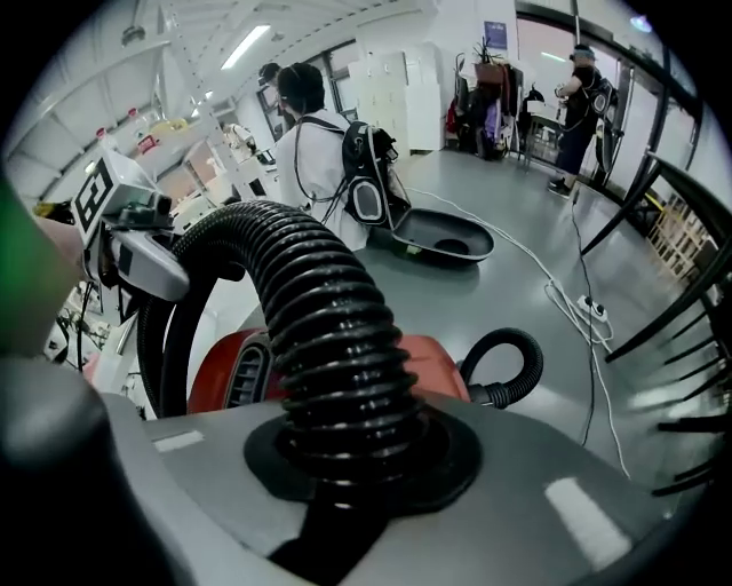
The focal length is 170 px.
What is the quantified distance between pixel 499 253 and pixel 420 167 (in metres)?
1.531

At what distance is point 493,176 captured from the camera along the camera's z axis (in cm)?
135.5

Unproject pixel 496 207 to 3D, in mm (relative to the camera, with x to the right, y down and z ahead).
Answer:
(924, -627, 976)

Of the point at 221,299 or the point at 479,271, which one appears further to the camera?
the point at 221,299

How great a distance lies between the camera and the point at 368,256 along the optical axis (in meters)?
0.829

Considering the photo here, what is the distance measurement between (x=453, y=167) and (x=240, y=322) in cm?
244.5

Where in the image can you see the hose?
(326, 332)

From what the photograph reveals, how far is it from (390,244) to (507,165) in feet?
8.152

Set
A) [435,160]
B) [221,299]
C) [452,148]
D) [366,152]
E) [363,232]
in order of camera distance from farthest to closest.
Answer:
[452,148], [435,160], [221,299], [363,232], [366,152]

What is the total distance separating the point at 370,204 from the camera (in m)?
0.609

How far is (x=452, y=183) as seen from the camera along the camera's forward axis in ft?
4.174

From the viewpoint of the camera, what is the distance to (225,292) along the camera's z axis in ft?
3.562

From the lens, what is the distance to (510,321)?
532mm

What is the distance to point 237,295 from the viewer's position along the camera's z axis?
104.1cm

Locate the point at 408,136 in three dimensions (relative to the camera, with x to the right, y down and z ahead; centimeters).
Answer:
(70.0, -260.6, 219.9)

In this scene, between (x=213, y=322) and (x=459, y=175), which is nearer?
(x=213, y=322)

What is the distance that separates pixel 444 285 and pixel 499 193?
1211 millimetres

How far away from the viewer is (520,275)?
2.084 ft

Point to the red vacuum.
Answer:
(440, 355)
